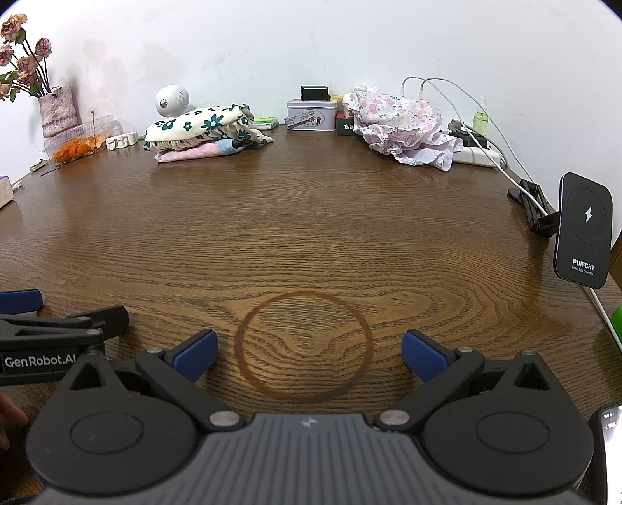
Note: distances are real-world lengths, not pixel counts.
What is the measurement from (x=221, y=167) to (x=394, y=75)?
44.7cm

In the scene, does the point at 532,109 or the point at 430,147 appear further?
the point at 532,109

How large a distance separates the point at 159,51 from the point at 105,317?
30.67 inches

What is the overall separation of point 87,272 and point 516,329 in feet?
1.157

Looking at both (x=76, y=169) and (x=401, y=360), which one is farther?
(x=76, y=169)

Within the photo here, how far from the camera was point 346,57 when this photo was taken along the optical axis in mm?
523

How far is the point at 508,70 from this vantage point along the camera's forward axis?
1.460 feet

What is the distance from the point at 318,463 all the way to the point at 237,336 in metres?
0.129

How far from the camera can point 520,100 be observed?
47.9cm

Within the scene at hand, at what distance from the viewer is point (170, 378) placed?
2.68 inches

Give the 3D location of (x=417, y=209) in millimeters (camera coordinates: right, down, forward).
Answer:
(112, -60, 292)

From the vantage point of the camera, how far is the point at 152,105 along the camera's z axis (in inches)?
24.89

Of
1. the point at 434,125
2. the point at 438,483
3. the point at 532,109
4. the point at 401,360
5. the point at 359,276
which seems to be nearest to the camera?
the point at 438,483

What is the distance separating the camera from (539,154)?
21.41 inches

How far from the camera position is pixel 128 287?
194 millimetres

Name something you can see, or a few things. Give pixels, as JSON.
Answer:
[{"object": "dark ring stain", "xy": [303, 346]}, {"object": "stand", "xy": [583, 229]}]

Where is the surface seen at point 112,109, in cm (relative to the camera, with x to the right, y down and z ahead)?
(-61.5, -48.2, 63.9)

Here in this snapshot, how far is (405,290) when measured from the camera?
0.641ft
